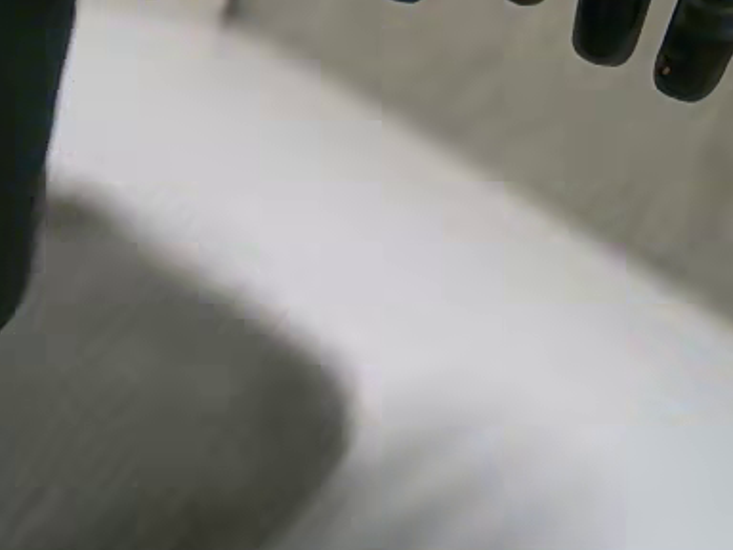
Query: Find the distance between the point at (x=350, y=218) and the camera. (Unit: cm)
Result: It's 53 centimeters away.
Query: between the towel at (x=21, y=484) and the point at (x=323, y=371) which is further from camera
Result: The point at (x=323, y=371), I'd say.
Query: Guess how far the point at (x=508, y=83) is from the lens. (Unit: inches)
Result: Looks like 28 inches.
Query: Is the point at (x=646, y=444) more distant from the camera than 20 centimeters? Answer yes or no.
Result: yes
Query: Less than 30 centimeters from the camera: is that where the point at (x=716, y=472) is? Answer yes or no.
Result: no
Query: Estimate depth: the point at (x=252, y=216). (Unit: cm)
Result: Around 48 centimeters.
